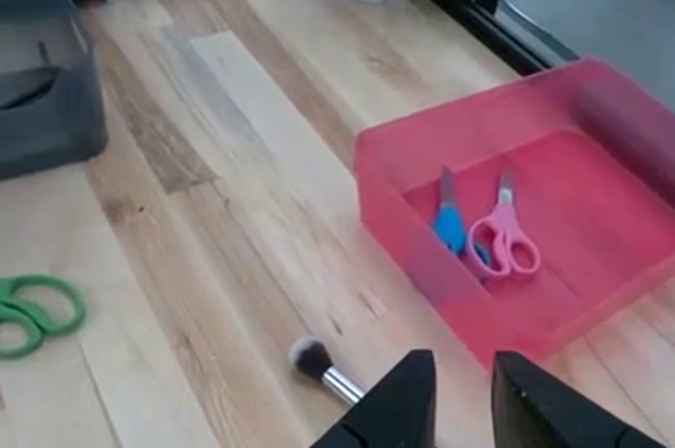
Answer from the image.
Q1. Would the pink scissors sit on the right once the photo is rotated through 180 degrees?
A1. no

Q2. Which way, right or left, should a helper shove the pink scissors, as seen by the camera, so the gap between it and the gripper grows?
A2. right

